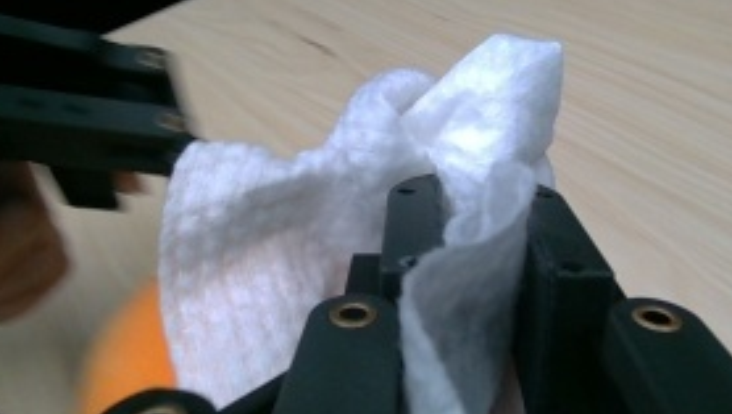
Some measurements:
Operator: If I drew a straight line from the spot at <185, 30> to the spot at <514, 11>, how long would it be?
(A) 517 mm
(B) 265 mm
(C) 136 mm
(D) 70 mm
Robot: (B) 265 mm
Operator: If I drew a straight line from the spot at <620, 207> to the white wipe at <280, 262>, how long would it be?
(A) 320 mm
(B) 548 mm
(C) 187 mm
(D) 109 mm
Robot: (C) 187 mm
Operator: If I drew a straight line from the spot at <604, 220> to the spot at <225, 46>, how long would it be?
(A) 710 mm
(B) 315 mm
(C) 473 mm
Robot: (B) 315 mm
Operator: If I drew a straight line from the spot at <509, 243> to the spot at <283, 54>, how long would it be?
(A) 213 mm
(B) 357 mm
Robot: (B) 357 mm
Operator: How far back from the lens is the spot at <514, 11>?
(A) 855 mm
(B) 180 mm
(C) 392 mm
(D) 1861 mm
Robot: (C) 392 mm
